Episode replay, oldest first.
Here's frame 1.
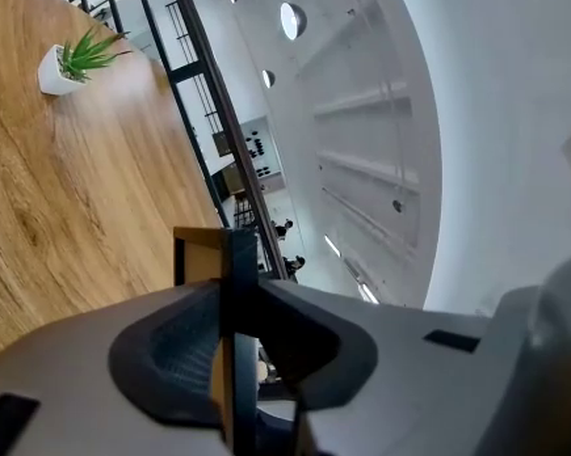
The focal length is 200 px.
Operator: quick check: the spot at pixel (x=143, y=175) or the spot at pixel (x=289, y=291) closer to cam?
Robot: the spot at pixel (x=289, y=291)
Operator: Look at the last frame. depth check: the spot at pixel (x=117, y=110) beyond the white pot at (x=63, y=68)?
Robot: yes
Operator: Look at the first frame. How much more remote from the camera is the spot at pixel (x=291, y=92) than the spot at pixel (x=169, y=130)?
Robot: about 4.236 metres
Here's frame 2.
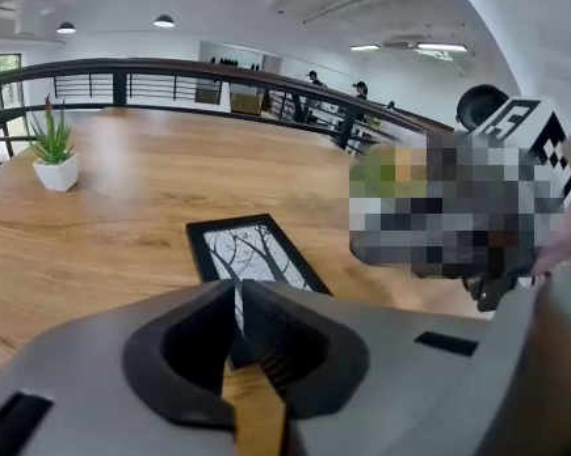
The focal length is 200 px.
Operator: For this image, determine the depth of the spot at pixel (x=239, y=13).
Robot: about 2.986 metres
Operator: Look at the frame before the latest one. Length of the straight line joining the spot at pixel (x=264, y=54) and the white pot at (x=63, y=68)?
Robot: about 5.965 metres
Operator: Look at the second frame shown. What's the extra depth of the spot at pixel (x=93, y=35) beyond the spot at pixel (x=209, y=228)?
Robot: about 1.641 metres
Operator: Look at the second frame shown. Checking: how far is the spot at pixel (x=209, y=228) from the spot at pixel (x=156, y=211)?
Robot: about 0.079 metres
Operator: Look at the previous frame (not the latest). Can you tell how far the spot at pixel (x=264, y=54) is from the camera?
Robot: about 4.046 metres
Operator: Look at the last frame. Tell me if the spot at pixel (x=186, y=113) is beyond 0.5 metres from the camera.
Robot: yes
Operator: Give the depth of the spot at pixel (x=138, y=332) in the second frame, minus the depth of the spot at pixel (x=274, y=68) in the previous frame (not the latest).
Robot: -4.227 metres
